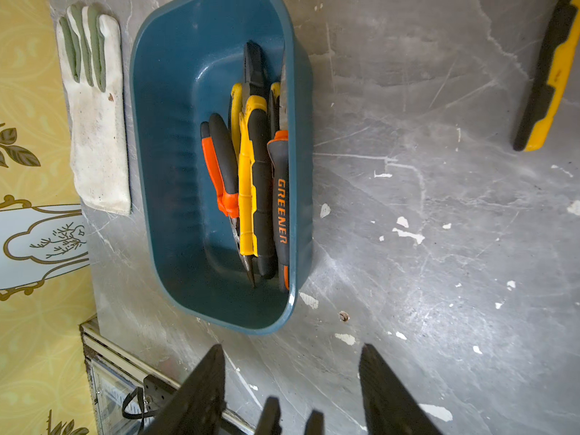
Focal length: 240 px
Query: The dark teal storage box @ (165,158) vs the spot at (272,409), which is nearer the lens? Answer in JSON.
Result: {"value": "spot at (272,409)"}
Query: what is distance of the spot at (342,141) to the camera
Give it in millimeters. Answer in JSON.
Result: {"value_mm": 208}
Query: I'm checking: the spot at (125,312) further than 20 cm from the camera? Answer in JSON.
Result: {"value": true}
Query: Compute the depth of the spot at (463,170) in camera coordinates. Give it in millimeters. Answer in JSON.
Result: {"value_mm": 176}
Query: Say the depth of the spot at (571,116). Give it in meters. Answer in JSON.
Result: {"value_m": 0.149}
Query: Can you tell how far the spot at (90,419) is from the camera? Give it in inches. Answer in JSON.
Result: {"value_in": 21.3}
